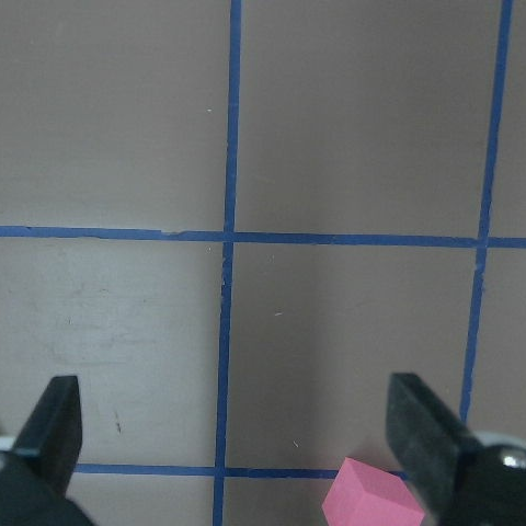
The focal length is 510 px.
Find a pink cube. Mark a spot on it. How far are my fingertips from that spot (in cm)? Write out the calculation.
Where the fingertips would meet: pixel (233, 385), depth ≈ 15.9 cm
Pink cube: pixel (366, 495), depth ≈ 44.7 cm
Forward = object depth - fingertip depth = 44.7 - 15.9 = 28.8 cm
Right of the fingertips ≈ 13.7 cm
Down from the fingertips ≈ 16.7 cm
Distance = √(forward² + right² + down²) = √(28.8² + 13.7² + 16.7²) = 36.0 cm
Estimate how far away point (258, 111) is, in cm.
46.3
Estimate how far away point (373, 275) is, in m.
0.483
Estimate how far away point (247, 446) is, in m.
0.506
